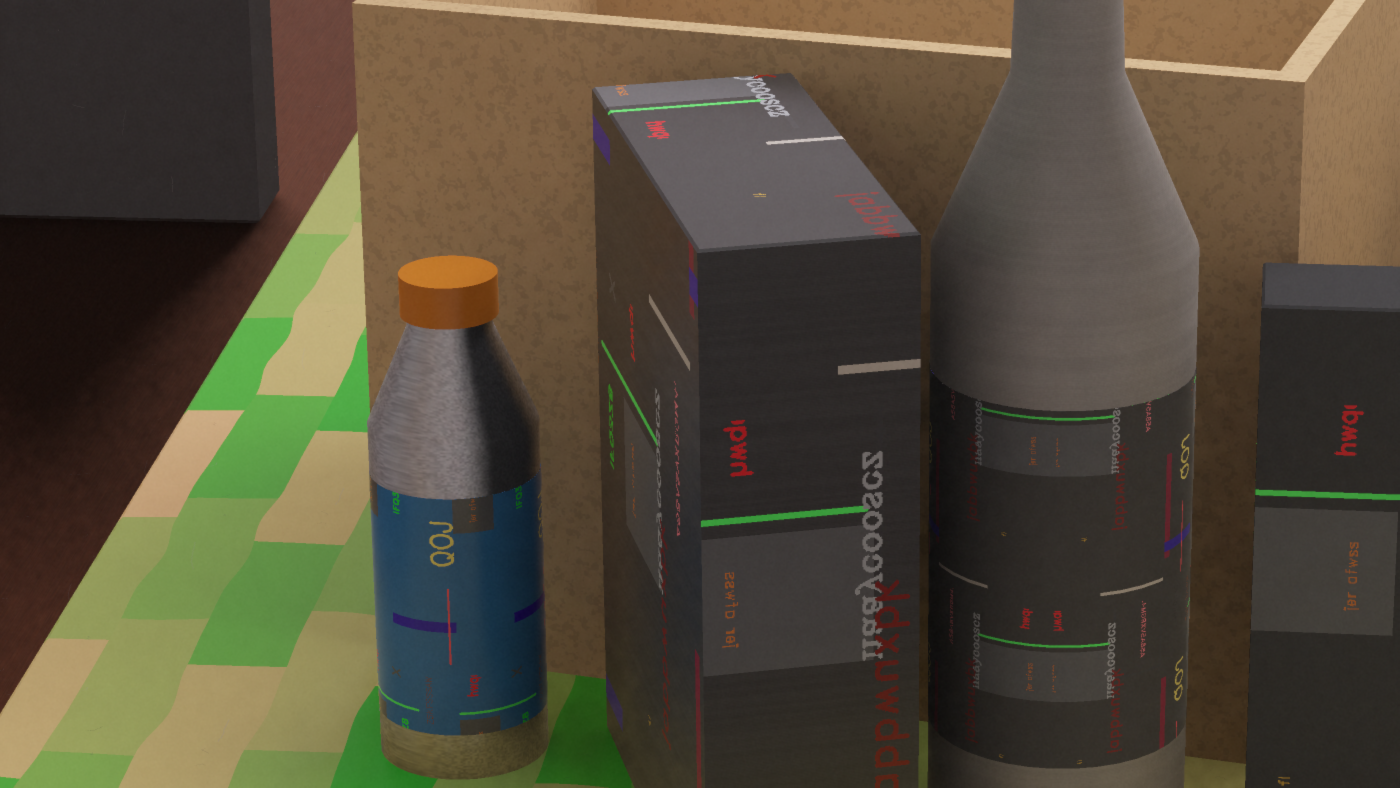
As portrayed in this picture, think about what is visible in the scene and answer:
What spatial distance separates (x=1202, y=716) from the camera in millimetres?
1343

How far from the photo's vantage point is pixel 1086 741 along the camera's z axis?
1248 mm

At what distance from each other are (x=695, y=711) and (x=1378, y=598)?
8.06 inches

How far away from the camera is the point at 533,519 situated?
132.7cm

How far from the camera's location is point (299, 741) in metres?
1.368

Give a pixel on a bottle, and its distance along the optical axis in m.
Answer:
[457, 535], 1.312 m

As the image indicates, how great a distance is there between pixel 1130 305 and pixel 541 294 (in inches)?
9.28

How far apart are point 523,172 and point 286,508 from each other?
240 millimetres

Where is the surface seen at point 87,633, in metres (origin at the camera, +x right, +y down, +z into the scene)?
(-0.204, 0.080, 1.448)

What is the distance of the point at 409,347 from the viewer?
130.9cm

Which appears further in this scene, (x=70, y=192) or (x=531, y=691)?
(x=70, y=192)

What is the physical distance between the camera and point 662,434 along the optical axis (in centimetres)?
123.2

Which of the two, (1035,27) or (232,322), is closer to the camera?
(1035,27)

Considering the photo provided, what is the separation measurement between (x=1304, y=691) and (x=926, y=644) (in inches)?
5.50

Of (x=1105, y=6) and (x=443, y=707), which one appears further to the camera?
(x=443, y=707)

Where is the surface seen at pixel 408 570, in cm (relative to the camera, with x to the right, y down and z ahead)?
(-8.8, 5.3, 132.0)

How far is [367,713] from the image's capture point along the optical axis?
4.549 feet

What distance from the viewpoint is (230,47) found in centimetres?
384.7
